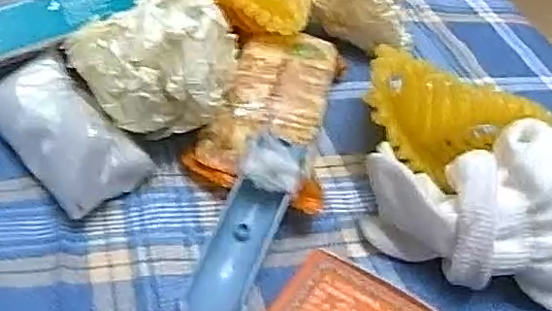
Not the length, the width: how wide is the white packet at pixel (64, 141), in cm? Approximately 3.1 cm.
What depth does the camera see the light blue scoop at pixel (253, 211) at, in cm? Approximately 18.5 cm.
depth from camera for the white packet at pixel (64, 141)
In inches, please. Approximately 7.5 in.
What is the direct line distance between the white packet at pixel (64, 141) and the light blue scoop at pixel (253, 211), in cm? Approximately 6.5 cm.
